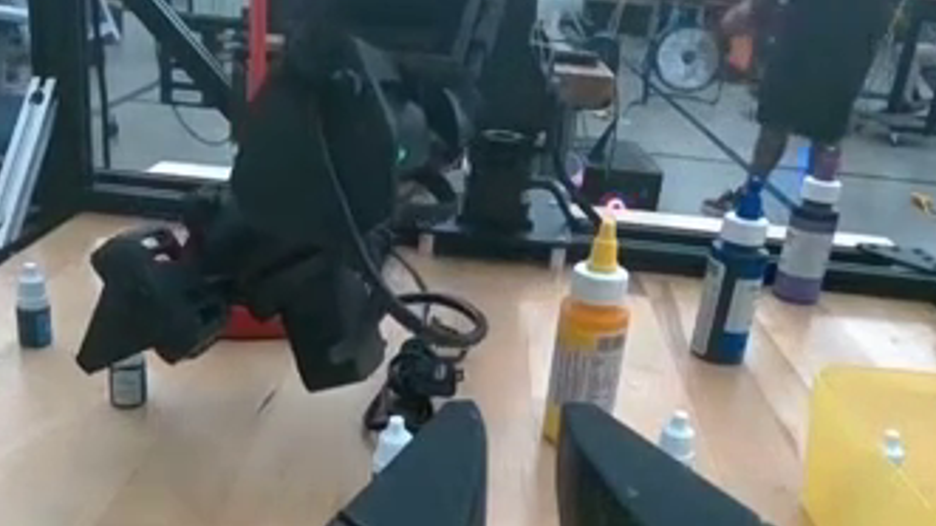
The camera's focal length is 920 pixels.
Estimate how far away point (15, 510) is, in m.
0.40
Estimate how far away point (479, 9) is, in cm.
38.6
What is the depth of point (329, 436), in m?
0.48
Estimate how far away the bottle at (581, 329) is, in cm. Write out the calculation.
True span: about 3.5 cm
Opposite edges: (557, 325), (627, 338)
Span in the image = sqrt((627 - 557)^2 + (338 - 325)^2) = 71 px
Depth = focal length * true span / span in the image = 920 * 3.5 / 71 = 45.4 cm
